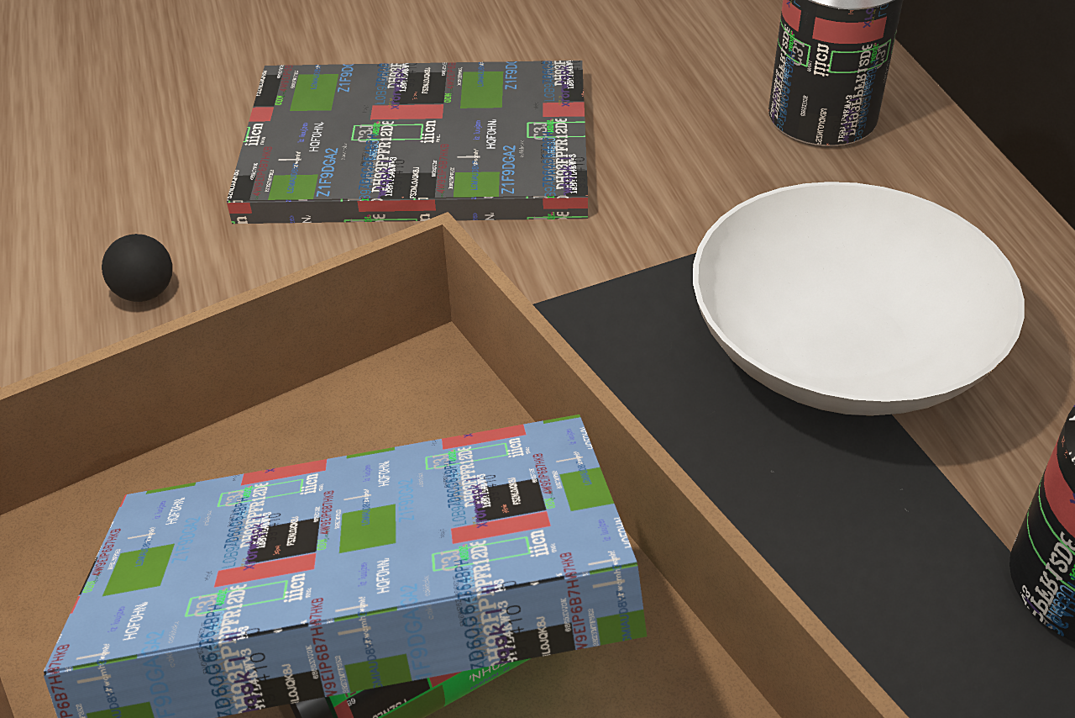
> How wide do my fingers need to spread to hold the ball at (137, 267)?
About 3.9 cm
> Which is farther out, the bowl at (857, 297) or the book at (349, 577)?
The bowl
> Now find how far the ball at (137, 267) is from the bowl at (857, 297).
About 41.6 cm
